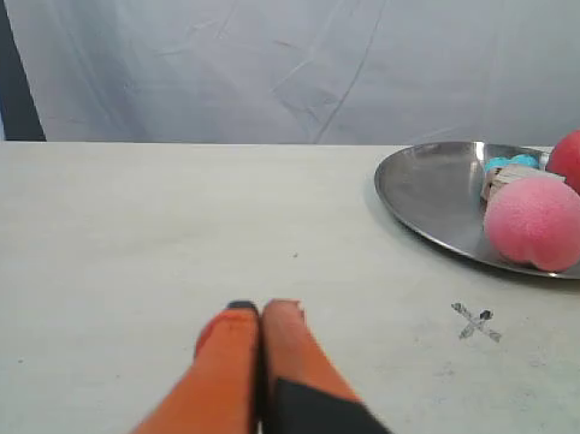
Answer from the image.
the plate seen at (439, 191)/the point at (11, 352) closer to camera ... the point at (11, 352)
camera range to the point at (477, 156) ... 69.2 centimeters
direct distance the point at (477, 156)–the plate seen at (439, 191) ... 10.9 centimeters
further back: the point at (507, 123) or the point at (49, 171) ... the point at (507, 123)
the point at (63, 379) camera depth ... 36.8 centimeters
